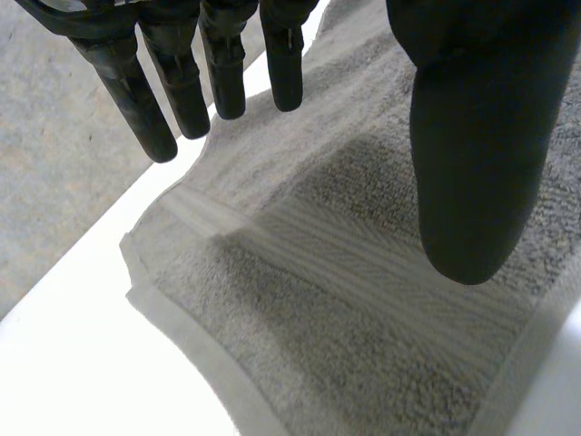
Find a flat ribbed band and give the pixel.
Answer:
(362, 264)

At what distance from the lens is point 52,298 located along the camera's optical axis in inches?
19.42

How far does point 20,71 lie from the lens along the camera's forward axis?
52.1 cm

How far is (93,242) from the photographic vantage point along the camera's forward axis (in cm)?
54.7

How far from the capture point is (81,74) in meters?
0.56

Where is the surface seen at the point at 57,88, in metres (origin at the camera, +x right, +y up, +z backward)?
(-0.362, 0.206, -0.547)

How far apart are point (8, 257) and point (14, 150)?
0.17 metres

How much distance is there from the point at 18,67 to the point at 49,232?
0.834 ft

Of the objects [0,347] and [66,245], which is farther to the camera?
[66,245]

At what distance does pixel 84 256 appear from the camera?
1.732 ft

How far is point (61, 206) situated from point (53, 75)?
0.20 m

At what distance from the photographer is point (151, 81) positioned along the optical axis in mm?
605

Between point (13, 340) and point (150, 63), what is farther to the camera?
point (150, 63)

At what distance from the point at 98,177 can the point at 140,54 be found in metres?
0.22

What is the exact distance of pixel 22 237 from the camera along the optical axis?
0.57 m

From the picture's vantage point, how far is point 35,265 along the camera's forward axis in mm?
593

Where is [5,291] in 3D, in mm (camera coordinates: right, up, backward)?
(-470, -115, -581)
